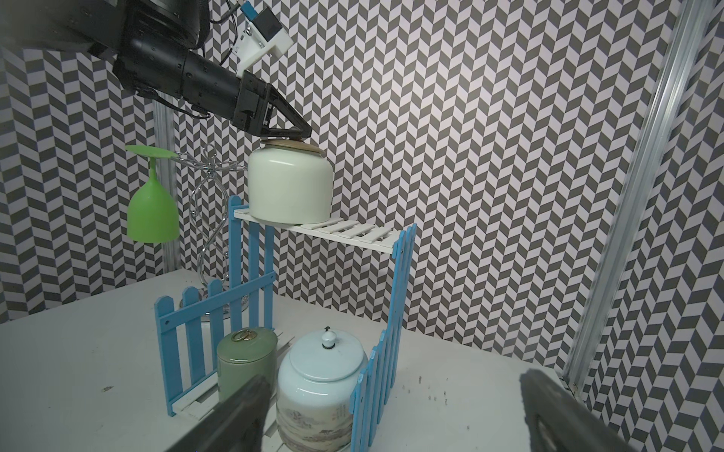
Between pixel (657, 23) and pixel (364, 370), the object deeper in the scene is pixel (657, 23).
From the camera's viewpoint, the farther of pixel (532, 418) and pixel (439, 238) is pixel (439, 238).
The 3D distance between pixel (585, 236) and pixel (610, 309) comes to fourteen centimetres.
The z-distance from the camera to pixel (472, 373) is fifty-five centimetres.
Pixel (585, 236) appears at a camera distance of fifty-three centimetres.
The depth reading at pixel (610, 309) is fifty-one centimetres.
